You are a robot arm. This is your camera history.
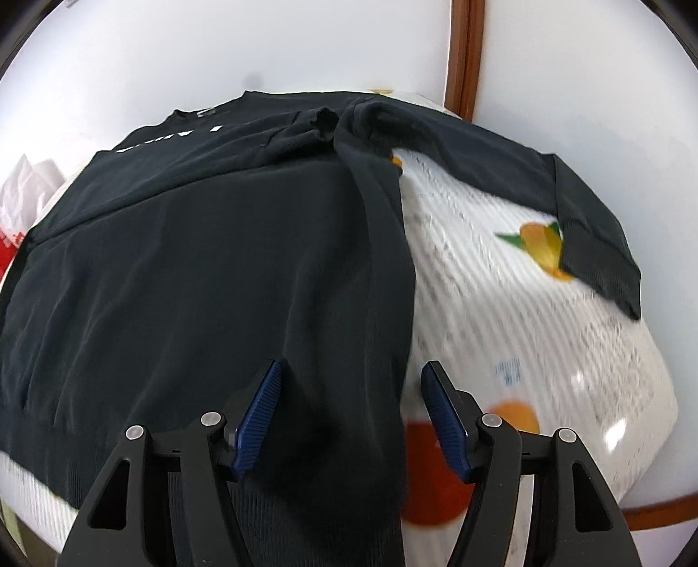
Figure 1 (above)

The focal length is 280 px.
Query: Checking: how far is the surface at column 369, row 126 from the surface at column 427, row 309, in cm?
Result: The surface at column 369, row 126 and the surface at column 427, row 309 are 18.1 cm apart.
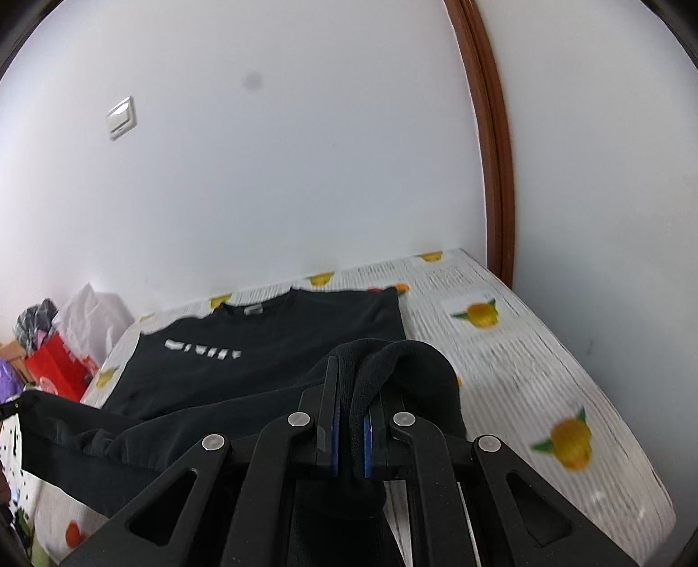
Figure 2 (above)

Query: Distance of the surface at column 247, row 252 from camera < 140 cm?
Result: yes
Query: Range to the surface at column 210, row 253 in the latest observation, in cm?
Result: Along the camera's viewing axis, the surface at column 210, row 253 in the latest observation is 57.8 cm out.
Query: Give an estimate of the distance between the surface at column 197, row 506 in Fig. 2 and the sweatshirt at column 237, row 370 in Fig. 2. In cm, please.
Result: The distance separating the surface at column 197, row 506 in Fig. 2 and the sweatshirt at column 237, row 370 in Fig. 2 is roughly 35.3 cm.
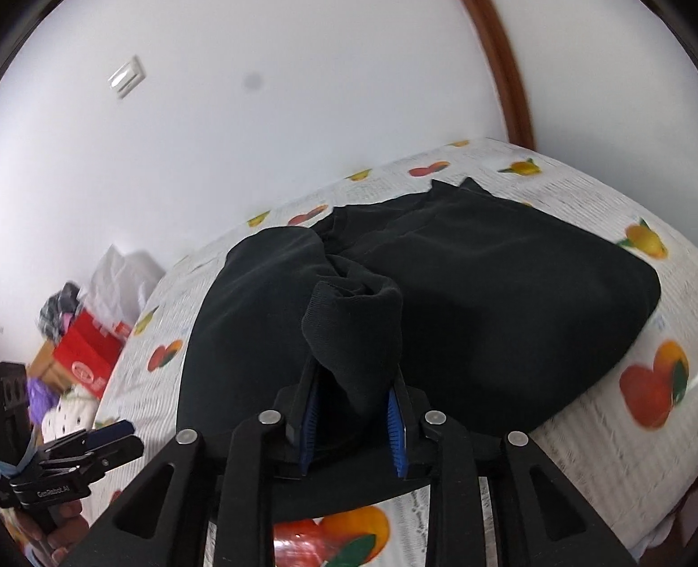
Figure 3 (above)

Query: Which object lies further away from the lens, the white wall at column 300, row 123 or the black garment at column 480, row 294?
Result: In terms of distance to the camera, between the white wall at column 300, row 123 and the black garment at column 480, row 294 the larger belongs to the white wall.
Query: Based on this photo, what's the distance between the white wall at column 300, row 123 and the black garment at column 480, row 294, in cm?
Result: The distance of the white wall at column 300, row 123 from the black garment at column 480, row 294 is about 51.1 cm.
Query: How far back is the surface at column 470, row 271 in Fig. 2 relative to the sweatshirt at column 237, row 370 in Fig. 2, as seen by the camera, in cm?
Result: From the camera, the surface at column 470, row 271 in Fig. 2 is more distant than the sweatshirt at column 237, row 370 in Fig. 2 by 15.1 cm.
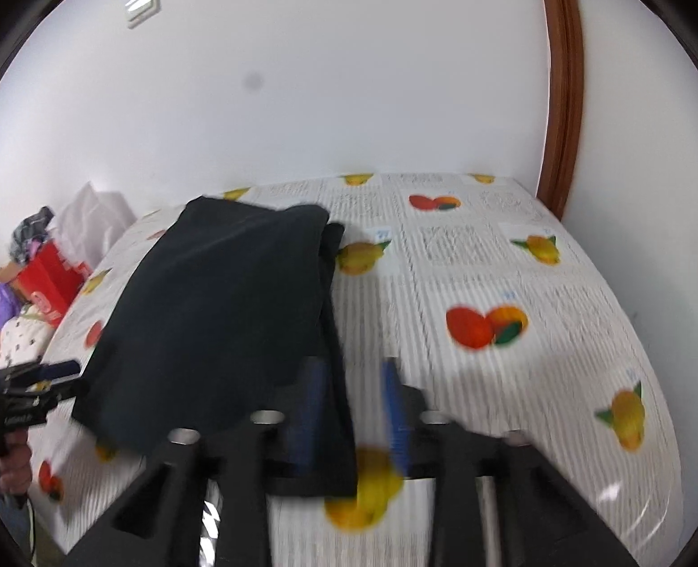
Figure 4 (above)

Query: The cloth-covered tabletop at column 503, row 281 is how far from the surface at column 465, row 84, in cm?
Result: The distance separating the surface at column 465, row 84 and the cloth-covered tabletop at column 503, row 281 is roughly 37.2 cm.
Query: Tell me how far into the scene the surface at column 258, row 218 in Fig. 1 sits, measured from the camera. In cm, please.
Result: The camera sees the surface at column 258, row 218 in Fig. 1 at a depth of 18.1 cm.
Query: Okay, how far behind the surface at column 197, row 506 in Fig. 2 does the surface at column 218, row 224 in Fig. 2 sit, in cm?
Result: The camera's distance to the surface at column 218, row 224 in Fig. 2 is greater than its distance to the surface at column 197, row 506 in Fig. 2 by 51.2 cm.
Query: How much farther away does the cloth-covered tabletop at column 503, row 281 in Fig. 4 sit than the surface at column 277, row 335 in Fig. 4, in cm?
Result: The range offset of the cloth-covered tabletop at column 503, row 281 in Fig. 4 beyond the surface at column 277, row 335 in Fig. 4 is 9.3 cm.
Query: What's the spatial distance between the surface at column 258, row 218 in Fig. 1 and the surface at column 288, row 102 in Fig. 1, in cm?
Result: The distance separating the surface at column 258, row 218 in Fig. 1 and the surface at column 288, row 102 in Fig. 1 is roughly 33.6 cm.
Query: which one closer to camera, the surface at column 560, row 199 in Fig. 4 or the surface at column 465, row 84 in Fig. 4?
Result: In the comparison between the surface at column 560, row 199 in Fig. 4 and the surface at column 465, row 84 in Fig. 4, the closer to the camera is the surface at column 465, row 84 in Fig. 4.
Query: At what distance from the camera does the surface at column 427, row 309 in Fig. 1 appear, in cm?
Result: The distance between the lens and the surface at column 427, row 309 in Fig. 1 is 15.8 cm.
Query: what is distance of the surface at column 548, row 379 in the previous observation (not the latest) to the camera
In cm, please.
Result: In camera coordinates, the surface at column 548, row 379 in the previous observation (not the latest) has a depth of 12.3 cm.
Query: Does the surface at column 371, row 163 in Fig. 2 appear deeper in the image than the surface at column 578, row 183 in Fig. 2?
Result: yes
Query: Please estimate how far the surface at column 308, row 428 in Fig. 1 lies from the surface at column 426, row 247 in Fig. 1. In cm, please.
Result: As the crow flies, the surface at column 308, row 428 in Fig. 1 to the surface at column 426, row 247 in Fig. 1 is 14.2 cm.
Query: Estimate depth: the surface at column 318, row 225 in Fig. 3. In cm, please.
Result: The camera's distance to the surface at column 318, row 225 in Fig. 3 comes out to 39.1 cm.
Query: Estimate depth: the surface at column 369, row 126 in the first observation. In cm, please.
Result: The camera's distance to the surface at column 369, row 126 in the first observation comes out to 23.1 cm.
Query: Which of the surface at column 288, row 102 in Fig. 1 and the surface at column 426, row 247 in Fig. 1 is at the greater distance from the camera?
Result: Of the surface at column 288, row 102 in Fig. 1 and the surface at column 426, row 247 in Fig. 1, the camera is farther from the surface at column 288, row 102 in Fig. 1.
